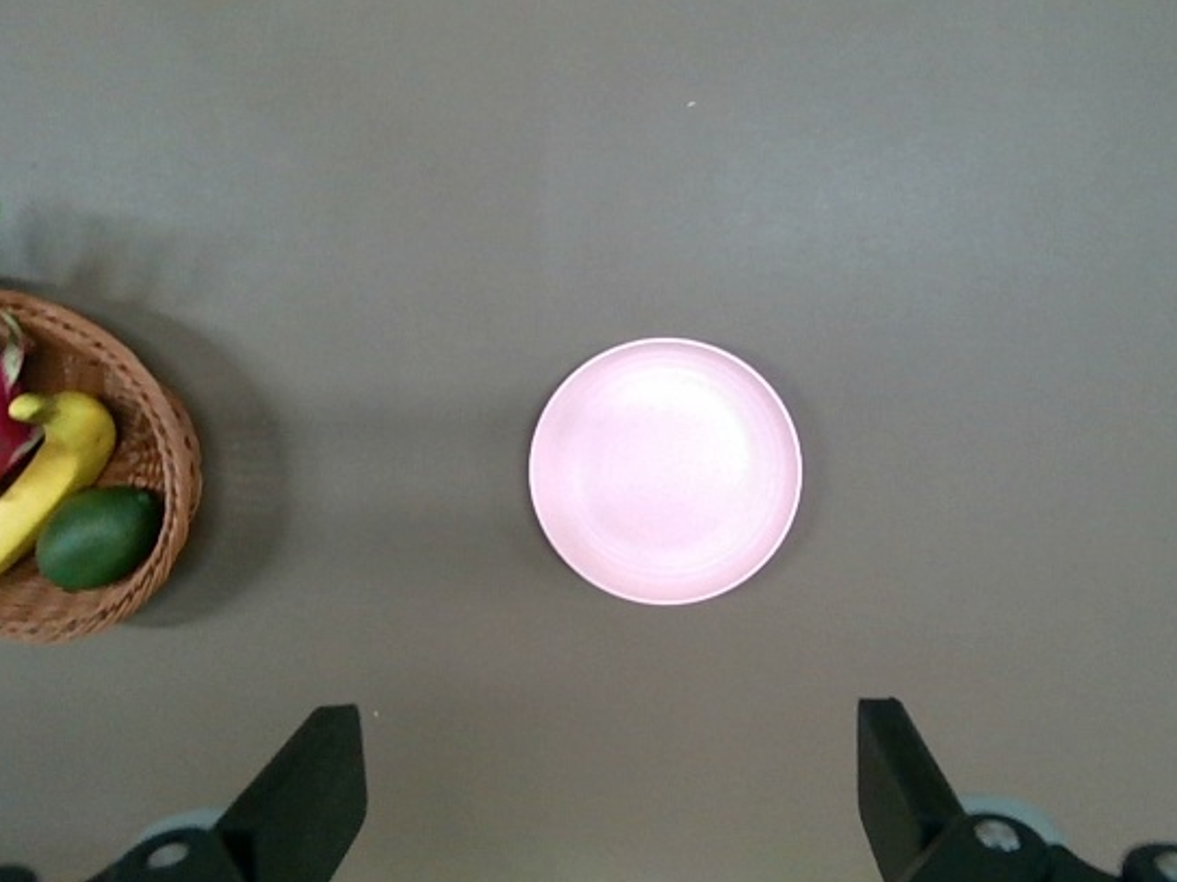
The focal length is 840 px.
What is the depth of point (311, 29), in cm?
59.3
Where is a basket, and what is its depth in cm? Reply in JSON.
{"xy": [70, 354], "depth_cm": 60.1}
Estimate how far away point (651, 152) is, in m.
0.60
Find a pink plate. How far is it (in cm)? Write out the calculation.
Pixel: (664, 449)
Edge pixels: (529, 471), (800, 471)
Apparent span = 800 - 529 = 271 px
Physical span ~ 19.7 cm
Depth = focal length * physical span / apparent span = 840 * 19.7 / 271 = 61.1 cm
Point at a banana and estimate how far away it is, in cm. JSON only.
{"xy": [76, 423], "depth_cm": 56.8}
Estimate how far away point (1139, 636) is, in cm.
63.9
